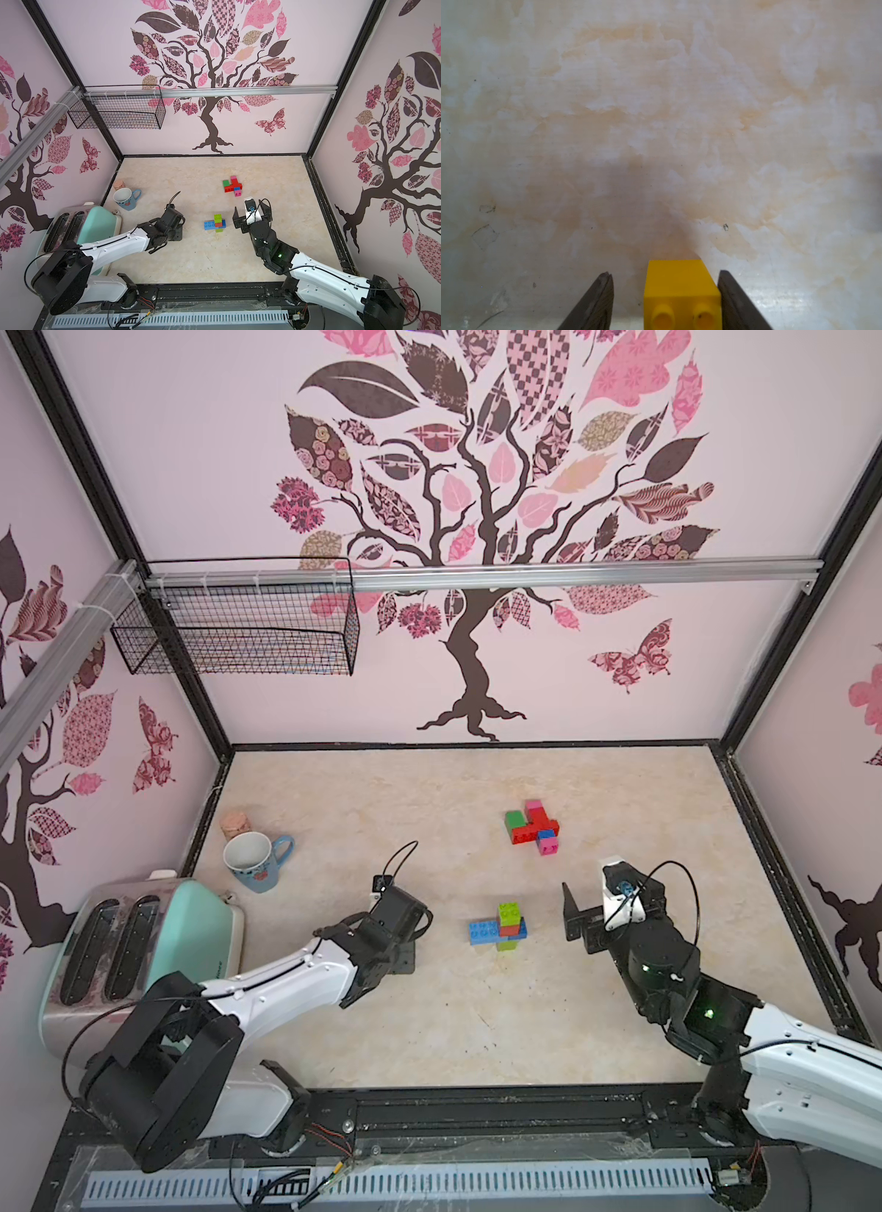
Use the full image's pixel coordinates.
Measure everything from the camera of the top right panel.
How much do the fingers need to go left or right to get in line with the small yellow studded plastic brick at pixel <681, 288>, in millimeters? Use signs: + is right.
8

